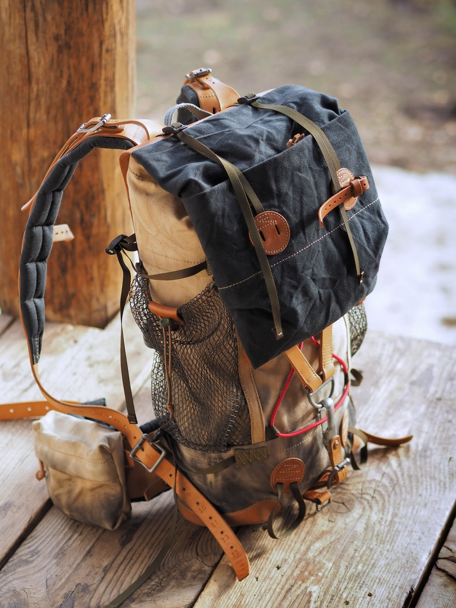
[INFO] the metal buckle at 153,445 measured width (millimetres): 44
[INFO] distance from camera to the red cord at 286,386 (millimetres): 1137
[INFO] lens-to-dark grey canvas lid at 286,194 distance (millimetres): 1052
[INFO] depth to the canvas side pouch at 84,469 (millimetres): 1181
[INFO] the canvas side pouch at 84,469 real width (millimetres): 108
